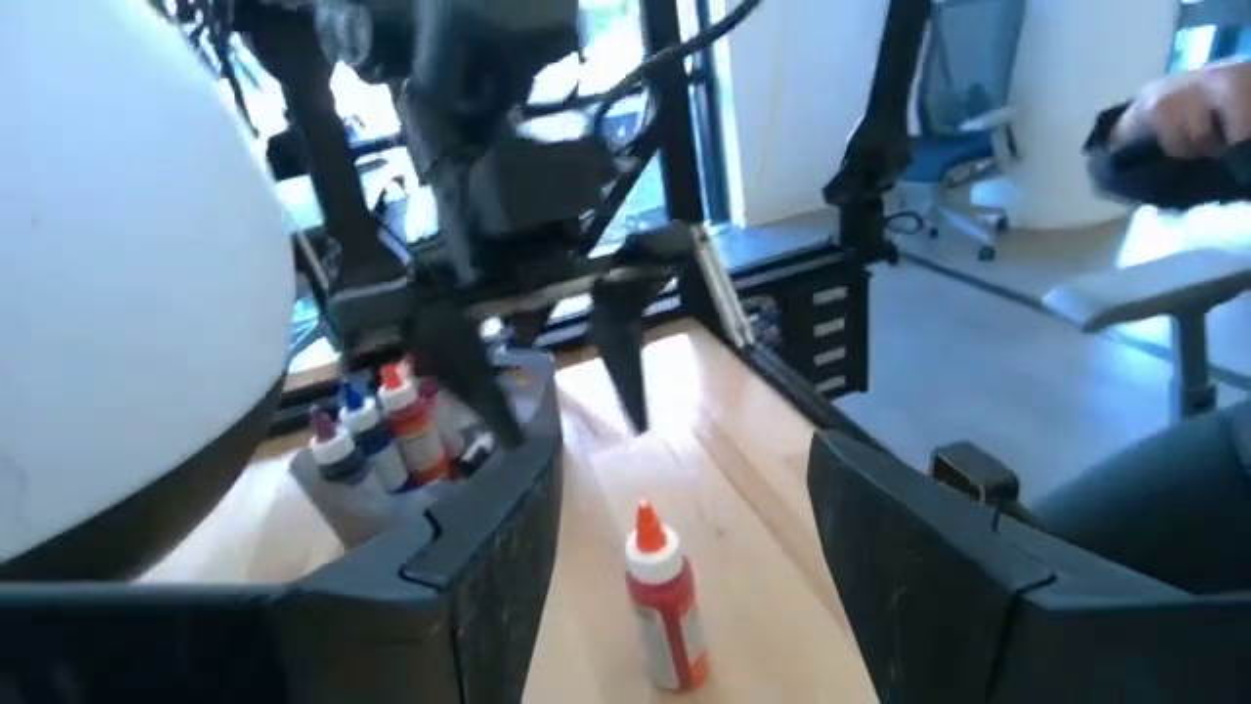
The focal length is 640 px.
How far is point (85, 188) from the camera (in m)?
0.126
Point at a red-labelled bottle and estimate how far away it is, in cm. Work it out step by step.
Pixel: (657, 566)
Opposite edges: (634, 603), (695, 588)
Size in the image = √((695 − 634)² + (603 − 588)²) = 63 px
Actual size ≈ 3.2 cm
Distance from the camera = focal length × actual size / size in the image = 640 × 3.2 / 63 = 32.5 cm
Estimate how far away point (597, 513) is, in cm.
50.3
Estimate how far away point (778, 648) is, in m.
0.368
